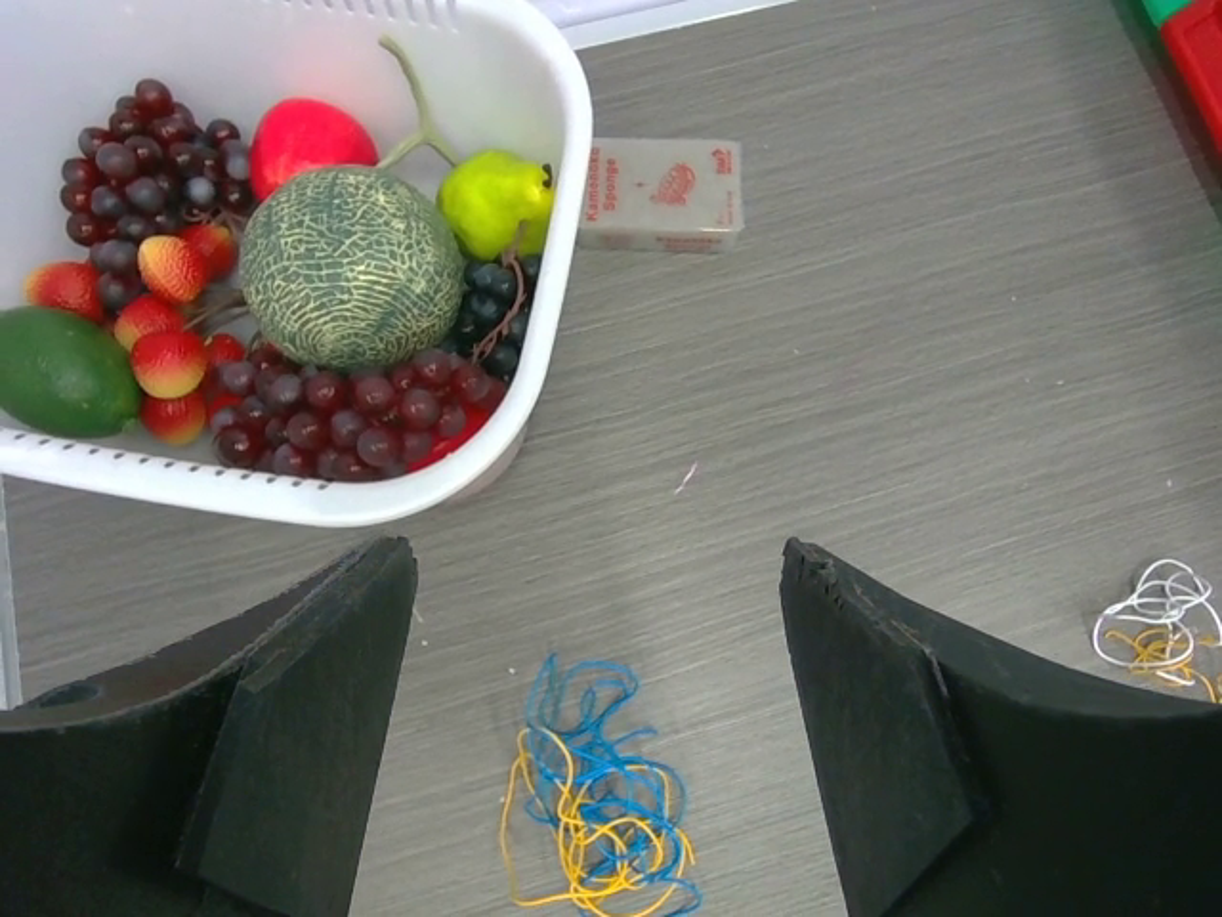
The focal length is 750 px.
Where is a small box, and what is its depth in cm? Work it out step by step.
Location: (659, 195)
Edge pixels: (659, 249), (664, 140)
Apparent size = √((664 − 659)² + (249 − 140)²) = 109 px
Real size ≈ 7.2 cm
Distance from the camera = focal length × real size ÷ apparent size = 750 × 7.2 ÷ 109 = 49.5 cm
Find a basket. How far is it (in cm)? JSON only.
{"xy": [503, 77], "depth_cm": 41.0}
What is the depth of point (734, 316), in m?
0.50
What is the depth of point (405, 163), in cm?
48.1
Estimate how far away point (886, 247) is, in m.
0.51
